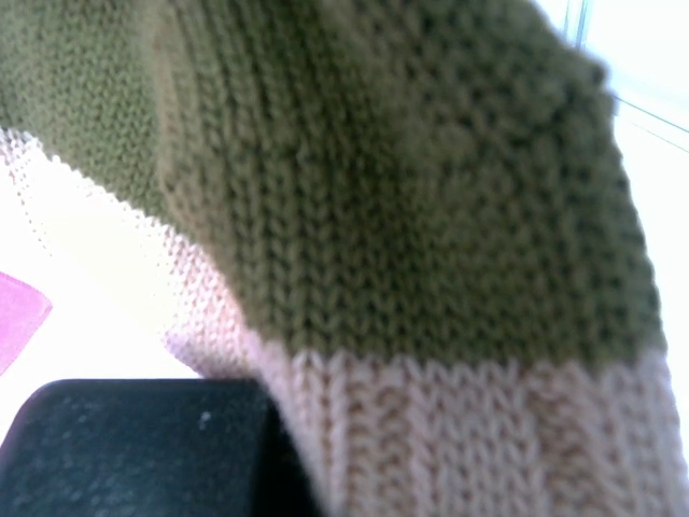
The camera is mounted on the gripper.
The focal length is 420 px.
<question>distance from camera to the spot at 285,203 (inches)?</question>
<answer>1 inch</answer>
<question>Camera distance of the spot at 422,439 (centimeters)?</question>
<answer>3 centimeters</answer>
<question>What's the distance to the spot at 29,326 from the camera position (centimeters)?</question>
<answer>43 centimeters</answer>
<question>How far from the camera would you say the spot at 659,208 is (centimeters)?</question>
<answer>38 centimeters</answer>
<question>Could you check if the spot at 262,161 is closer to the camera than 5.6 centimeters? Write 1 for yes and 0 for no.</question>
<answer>1</answer>
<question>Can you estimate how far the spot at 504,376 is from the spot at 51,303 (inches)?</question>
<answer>21 inches</answer>
